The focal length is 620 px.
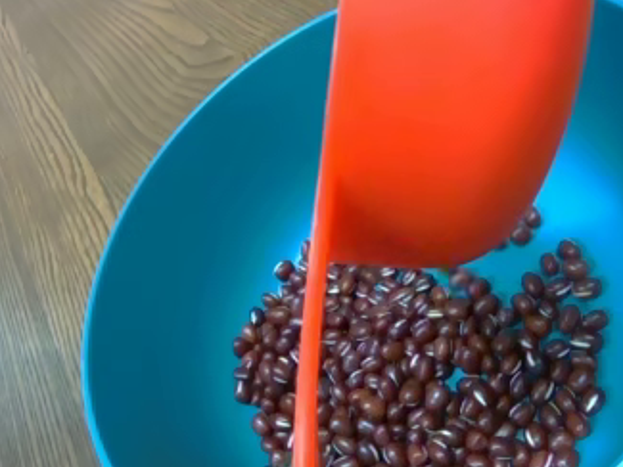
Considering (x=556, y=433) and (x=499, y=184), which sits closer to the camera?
(x=499, y=184)

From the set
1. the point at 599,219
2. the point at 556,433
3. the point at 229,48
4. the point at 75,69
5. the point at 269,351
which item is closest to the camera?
the point at 556,433

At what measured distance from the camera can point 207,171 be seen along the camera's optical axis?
217 millimetres

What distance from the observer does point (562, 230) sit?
0.628 feet

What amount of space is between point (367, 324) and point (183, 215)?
72mm

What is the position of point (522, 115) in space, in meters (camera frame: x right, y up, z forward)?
(0.024, 0.013, 0.072)

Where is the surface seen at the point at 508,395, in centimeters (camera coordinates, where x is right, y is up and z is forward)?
(5.4, -4.4, 16.6)

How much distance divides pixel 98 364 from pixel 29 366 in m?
0.211

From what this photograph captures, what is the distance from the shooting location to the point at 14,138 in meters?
0.525

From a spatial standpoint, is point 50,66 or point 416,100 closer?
point 416,100

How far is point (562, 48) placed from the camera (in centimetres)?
7.2

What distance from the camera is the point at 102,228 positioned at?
39.0 cm

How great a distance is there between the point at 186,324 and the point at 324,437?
0.060 meters

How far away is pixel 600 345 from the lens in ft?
0.544

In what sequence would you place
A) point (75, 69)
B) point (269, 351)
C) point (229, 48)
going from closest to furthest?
point (269, 351) < point (229, 48) < point (75, 69)

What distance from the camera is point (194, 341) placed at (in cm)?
20.7

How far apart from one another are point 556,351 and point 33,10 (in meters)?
0.674

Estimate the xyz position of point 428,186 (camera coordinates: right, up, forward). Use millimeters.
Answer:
(14, 6, 74)

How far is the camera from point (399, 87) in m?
0.069

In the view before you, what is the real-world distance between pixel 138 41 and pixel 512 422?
44.5 centimetres

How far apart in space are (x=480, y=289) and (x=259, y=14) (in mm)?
315

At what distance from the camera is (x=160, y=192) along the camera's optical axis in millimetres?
207
